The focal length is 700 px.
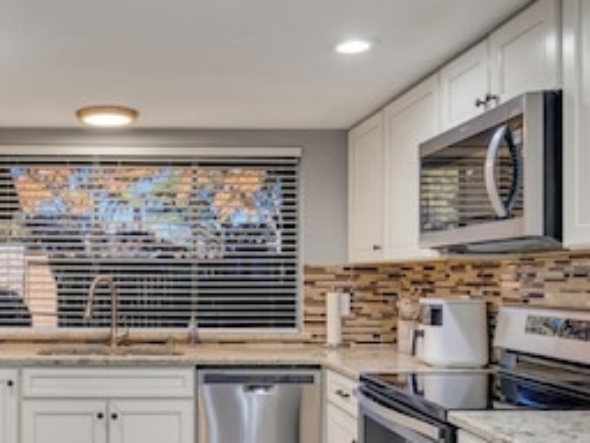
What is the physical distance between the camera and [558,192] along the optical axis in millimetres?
2190

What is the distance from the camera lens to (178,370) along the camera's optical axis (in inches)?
130

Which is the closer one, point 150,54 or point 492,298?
point 150,54

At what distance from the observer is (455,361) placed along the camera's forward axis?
3.12 m

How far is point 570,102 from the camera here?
7.08 feet

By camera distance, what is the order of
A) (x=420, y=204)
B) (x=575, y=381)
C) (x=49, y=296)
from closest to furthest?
(x=575, y=381) → (x=420, y=204) → (x=49, y=296)

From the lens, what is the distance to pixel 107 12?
88.6 inches

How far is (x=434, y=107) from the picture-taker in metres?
3.03

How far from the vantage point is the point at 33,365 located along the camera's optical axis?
314 cm

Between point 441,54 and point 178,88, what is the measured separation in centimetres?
108

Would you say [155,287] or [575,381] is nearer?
[575,381]

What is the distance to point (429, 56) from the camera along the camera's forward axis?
113 inches

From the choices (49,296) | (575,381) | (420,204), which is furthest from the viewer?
(49,296)

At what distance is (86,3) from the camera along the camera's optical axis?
85.4 inches

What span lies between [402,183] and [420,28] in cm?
91

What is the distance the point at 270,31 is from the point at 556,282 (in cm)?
140

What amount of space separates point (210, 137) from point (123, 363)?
143cm

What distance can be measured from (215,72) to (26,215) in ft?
5.09

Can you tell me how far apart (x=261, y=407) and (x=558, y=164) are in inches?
71.0

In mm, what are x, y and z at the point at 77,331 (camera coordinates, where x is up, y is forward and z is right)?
(-615, 3788, -1229)

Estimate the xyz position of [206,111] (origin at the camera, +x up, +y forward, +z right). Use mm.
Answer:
(546, 3612, -467)

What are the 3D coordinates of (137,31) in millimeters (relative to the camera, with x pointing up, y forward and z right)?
(649, 2431, -552)

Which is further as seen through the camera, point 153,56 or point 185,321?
point 185,321
